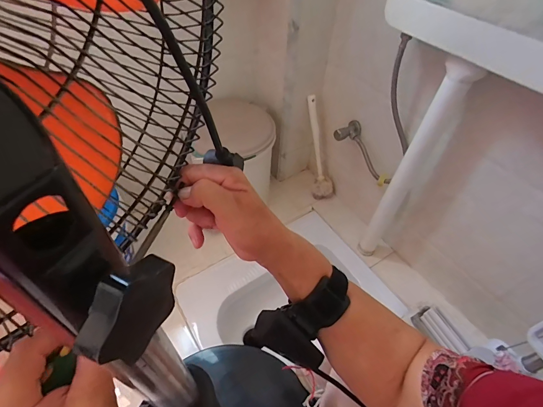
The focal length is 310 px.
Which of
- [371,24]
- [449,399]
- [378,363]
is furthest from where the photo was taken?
[371,24]

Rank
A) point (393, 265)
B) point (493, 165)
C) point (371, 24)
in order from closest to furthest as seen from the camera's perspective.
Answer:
1. point (493, 165)
2. point (371, 24)
3. point (393, 265)

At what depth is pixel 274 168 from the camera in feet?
3.68

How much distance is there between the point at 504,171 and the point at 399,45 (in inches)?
13.31

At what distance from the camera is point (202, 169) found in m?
0.27

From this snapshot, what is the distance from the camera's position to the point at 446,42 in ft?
1.82

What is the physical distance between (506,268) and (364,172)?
455 millimetres

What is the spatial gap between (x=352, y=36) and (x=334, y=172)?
1.418 feet

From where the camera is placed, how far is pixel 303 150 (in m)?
1.09

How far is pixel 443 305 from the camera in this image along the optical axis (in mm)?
892

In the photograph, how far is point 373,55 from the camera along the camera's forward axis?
2.430 ft

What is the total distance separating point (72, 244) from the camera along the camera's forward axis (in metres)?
0.09

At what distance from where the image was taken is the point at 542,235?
646 mm

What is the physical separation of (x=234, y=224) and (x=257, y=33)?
2.664 ft

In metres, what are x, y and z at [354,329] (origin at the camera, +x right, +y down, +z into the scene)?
(0.077, 0.118, 0.289)

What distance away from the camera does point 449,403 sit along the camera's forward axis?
0.24m

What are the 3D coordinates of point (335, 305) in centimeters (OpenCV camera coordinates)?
(5.9, 9.5, 28.8)

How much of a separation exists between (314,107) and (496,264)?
641 mm

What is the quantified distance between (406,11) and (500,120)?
0.877ft

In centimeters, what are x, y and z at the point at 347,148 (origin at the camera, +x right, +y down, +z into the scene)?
(24.9, -17.8, 100.8)

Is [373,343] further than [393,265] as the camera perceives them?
No

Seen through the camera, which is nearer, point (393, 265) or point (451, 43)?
point (451, 43)

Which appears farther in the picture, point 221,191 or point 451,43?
point 451,43
